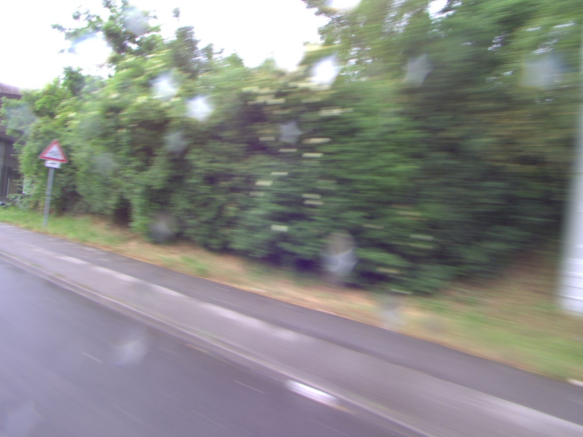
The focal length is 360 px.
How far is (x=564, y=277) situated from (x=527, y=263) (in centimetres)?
60

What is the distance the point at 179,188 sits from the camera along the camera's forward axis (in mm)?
9495

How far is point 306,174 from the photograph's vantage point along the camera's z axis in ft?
21.9

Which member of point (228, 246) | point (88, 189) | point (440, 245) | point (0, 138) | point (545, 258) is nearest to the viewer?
point (440, 245)

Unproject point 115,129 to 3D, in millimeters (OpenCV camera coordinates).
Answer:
(-4833, -2348, 9687)

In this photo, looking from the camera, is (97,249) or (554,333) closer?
(554,333)

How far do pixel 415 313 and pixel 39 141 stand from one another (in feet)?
48.2

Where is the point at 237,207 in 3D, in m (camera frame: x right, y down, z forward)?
(-1.32, -0.26, 8.77)

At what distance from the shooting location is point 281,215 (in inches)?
282

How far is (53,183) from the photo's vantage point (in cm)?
1456

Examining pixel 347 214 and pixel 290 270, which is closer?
pixel 347 214

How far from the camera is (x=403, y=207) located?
20.3ft

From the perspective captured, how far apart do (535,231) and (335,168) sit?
3.72 metres

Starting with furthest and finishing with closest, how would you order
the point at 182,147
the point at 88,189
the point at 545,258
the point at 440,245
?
the point at 88,189, the point at 182,147, the point at 545,258, the point at 440,245

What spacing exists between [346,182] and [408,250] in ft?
5.12

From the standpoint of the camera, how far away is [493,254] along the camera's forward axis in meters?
6.50

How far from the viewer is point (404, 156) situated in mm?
6109

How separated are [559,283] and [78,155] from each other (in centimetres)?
1393

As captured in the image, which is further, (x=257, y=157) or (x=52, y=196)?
(x=52, y=196)

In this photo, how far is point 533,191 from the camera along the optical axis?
637 centimetres

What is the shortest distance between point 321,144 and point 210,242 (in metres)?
4.41

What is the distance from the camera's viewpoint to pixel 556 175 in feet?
21.6

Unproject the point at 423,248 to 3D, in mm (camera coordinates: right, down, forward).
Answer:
(2223, 486, 6172)
